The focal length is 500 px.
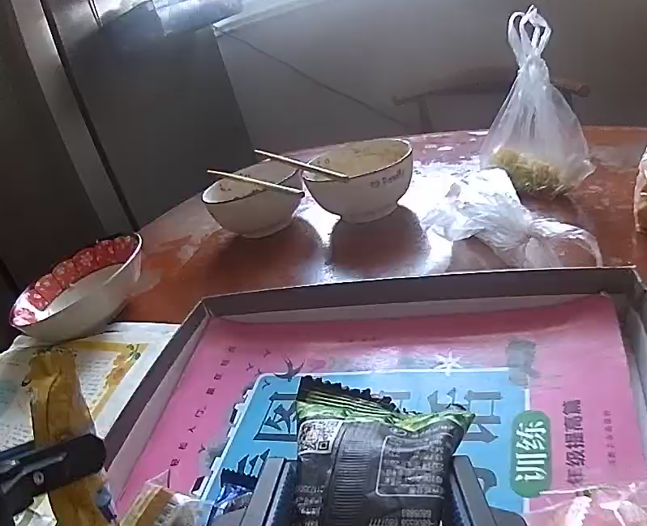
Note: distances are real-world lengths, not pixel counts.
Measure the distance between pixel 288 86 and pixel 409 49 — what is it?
0.35 m

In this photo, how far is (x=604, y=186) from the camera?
1.468 feet

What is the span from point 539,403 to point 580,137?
0.29 meters

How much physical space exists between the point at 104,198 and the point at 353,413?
0.94 meters

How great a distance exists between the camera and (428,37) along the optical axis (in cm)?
117.9

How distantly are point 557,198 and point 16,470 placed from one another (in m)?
0.47

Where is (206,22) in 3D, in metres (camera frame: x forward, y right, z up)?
(1.074, -0.286, 0.583)

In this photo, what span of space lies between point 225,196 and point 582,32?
3.323ft

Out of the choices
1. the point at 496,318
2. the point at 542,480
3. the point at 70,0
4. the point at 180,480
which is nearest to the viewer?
the point at 542,480

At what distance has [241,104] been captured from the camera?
141.5 centimetres

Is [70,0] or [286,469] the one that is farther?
[70,0]

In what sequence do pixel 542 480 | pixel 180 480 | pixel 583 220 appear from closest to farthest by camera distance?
pixel 542 480 < pixel 180 480 < pixel 583 220

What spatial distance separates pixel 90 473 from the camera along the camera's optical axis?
0.19 metres

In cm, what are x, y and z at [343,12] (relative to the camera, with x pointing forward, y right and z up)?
(120.9, 3.8, 67.2)

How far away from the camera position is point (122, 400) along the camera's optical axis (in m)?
0.36

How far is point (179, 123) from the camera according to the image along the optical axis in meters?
1.16

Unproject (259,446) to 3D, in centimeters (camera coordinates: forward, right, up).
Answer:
(26.7, -3.7, -10.2)

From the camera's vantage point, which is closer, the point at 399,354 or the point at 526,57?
the point at 399,354

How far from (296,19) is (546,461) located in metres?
1.31

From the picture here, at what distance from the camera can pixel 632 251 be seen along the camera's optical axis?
341 millimetres

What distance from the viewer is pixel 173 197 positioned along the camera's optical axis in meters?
1.13

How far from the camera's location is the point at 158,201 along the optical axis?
1.08 metres

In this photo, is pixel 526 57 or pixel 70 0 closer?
pixel 526 57
